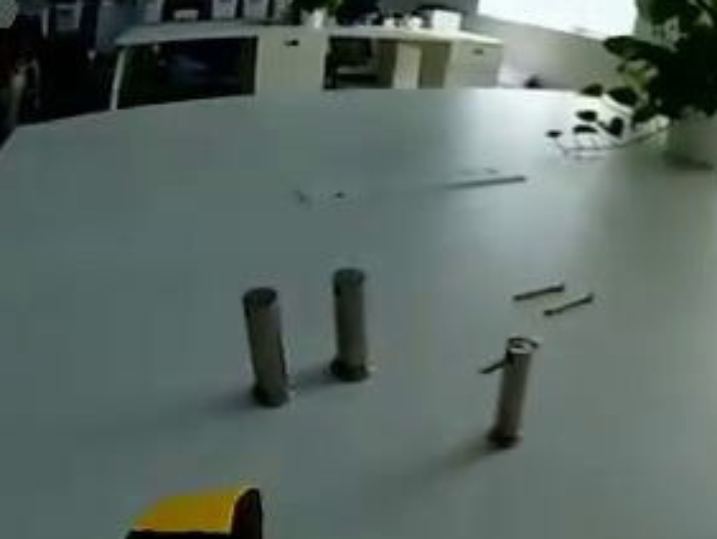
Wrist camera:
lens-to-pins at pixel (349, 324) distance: 30.6 cm
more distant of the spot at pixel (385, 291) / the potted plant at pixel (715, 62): The potted plant at pixel (715, 62)
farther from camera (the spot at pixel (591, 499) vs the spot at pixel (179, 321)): The spot at pixel (179, 321)
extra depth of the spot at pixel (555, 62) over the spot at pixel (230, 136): 261.3 cm
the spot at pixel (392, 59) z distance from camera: 383.4 cm
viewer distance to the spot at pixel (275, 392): 30.0 cm
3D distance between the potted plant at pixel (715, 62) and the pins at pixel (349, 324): 81.2 cm
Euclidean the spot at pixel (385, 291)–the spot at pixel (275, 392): 14.2 cm
